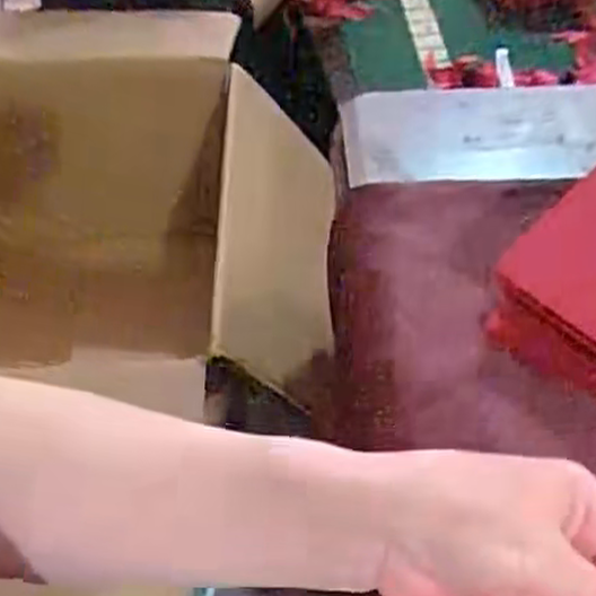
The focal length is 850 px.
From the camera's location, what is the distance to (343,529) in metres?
0.292

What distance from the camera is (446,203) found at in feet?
1.766

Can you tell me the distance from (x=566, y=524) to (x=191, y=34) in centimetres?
83.6

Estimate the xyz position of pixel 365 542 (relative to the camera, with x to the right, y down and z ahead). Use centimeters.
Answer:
(2.4, 8.6, 29.0)

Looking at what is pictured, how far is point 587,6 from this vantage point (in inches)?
48.45

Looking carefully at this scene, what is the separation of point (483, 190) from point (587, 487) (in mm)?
267

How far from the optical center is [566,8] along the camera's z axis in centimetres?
122.6

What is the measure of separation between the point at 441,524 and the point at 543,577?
39mm

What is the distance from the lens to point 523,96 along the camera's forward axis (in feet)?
1.952

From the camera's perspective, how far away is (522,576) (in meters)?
0.275

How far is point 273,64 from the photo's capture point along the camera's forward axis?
1280 millimetres

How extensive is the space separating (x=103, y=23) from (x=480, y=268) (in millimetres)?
648

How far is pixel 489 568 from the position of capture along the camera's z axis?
0.277m

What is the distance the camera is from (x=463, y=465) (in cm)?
29.2

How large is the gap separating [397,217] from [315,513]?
0.289 metres

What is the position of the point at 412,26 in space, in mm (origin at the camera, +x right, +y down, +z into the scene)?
(153, -351, 1136)

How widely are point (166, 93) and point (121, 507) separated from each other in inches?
24.77

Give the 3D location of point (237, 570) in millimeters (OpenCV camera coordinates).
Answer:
(-22, 102, 313)
